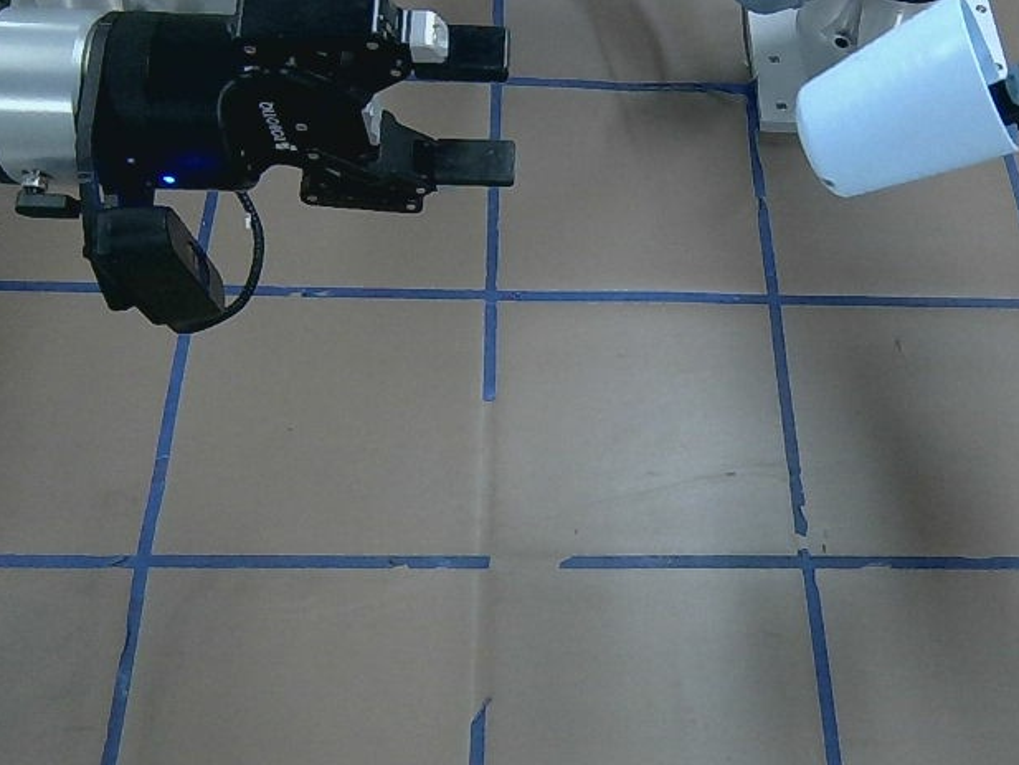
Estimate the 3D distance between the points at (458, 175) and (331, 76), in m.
0.087
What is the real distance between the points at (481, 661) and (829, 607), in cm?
25.8
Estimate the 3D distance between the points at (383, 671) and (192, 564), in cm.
16.5
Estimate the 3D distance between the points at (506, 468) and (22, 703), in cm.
37.4
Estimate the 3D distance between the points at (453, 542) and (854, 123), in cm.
46.9
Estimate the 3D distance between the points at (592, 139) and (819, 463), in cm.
37.1
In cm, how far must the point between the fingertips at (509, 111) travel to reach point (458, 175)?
5.2
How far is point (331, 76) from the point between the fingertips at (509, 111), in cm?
7.9
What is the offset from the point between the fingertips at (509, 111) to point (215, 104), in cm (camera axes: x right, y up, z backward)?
-11.8, -0.6, 3.8
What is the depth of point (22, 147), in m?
0.478
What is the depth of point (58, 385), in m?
0.908
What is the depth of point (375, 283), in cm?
96.8
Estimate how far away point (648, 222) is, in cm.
102.0
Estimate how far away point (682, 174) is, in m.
1.041
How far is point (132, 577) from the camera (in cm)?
83.4
